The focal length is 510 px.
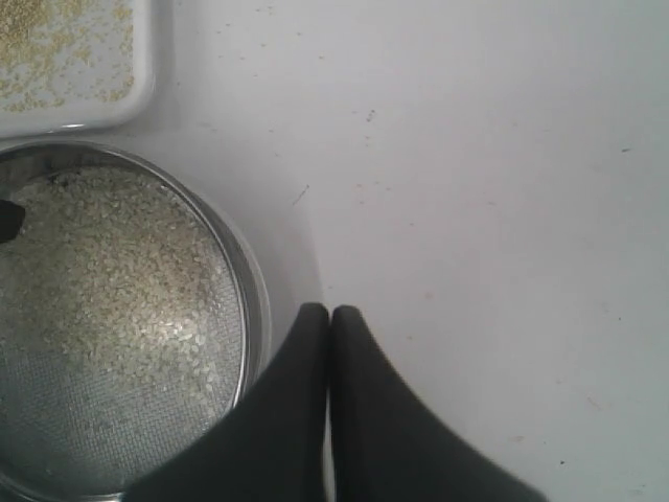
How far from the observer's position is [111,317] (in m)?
0.327

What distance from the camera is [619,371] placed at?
292 millimetres

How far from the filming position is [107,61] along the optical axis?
0.351m

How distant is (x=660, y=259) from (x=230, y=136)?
0.886 ft

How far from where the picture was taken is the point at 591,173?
1.015 feet

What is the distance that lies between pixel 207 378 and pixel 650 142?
302 millimetres

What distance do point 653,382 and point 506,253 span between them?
105 mm

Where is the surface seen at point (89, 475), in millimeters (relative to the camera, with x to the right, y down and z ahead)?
(-148, 147, 315)

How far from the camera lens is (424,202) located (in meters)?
0.319

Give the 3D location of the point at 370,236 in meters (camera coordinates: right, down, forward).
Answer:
(0.023, 0.003, 0.320)

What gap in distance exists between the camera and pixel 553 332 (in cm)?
29.9

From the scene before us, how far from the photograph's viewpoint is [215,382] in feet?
1.043

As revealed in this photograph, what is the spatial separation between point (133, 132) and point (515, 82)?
25.0 cm

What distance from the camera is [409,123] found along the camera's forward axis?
327 mm

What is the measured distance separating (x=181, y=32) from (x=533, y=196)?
0.254 m

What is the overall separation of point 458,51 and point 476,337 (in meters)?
0.178

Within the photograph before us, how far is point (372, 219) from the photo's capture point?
32.1 cm

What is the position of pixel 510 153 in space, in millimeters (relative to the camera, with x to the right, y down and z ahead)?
(108, -49, 317)
